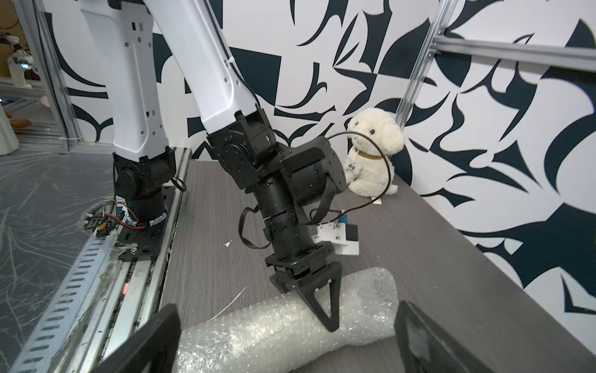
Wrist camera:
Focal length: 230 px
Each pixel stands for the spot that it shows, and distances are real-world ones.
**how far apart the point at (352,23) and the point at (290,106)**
~281 mm.

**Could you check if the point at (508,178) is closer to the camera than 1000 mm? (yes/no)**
Yes.

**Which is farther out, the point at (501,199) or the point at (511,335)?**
The point at (501,199).

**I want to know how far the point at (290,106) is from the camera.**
~740 mm.

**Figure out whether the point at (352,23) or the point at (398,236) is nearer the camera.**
The point at (398,236).

